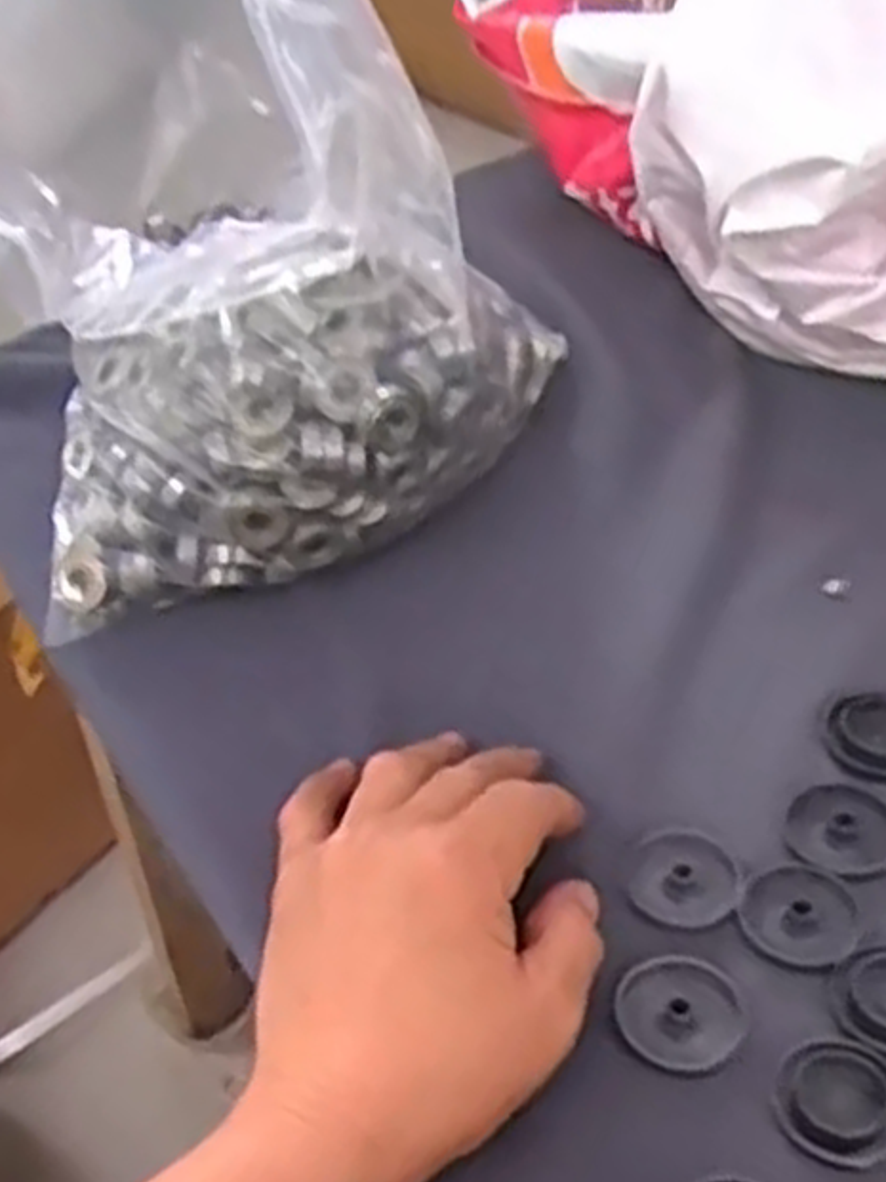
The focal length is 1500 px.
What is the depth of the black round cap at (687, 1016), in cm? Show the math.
Opposite edges: (612, 1014), (745, 1014)
Actual size ≈ 3.6 cm
Size in the image = 745 - 612 = 133 px
Distance from the camera = focal length · actual size / size in the image = 1500 · 3.6 / 133 = 40.6 cm
